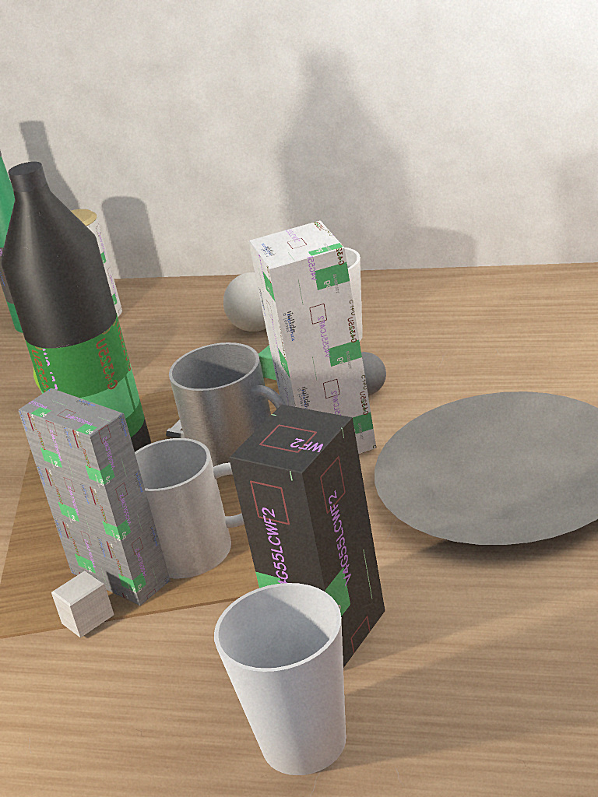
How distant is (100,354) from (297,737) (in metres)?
0.447

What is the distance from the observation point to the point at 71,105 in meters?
1.536

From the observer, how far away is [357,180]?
4.913 ft

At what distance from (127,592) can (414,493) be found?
0.871ft

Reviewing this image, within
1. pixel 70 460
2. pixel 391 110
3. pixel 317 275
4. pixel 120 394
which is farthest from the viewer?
pixel 391 110

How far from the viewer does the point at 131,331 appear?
1.524 meters

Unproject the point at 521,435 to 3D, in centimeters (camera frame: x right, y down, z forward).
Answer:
(20.7, 3.4, 120.5)

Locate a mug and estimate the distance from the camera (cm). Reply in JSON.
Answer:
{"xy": [187, 504], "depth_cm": 107.3}

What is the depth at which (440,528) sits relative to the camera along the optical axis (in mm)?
1091

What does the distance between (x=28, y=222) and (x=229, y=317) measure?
1.196 ft

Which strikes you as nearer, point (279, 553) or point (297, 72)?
point (279, 553)

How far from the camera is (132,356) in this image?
57.86 inches

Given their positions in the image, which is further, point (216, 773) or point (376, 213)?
point (376, 213)

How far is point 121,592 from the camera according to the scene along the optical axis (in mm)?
1097

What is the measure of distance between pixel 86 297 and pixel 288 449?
1.076 ft

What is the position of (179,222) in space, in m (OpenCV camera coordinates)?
(-0.146, -0.216, 1.587)

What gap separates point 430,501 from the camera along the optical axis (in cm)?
113.7

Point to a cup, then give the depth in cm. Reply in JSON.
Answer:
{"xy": [294, 693], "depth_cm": 85.2}

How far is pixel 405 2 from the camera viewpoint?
137.1 cm
